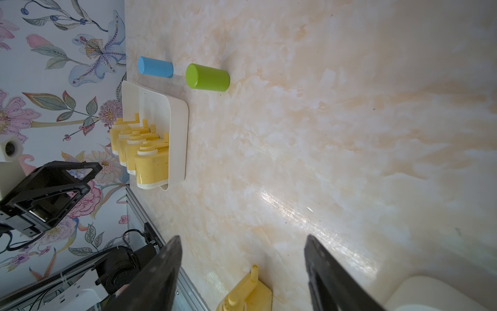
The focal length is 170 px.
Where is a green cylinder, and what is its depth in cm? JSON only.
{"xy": [204, 78], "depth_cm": 22.7}
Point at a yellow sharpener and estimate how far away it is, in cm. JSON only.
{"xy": [251, 296], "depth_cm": 24.1}
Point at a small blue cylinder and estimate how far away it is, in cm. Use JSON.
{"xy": [152, 67], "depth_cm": 33.0}
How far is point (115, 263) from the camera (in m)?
0.457
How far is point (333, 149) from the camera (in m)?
0.178
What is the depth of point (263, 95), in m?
0.224
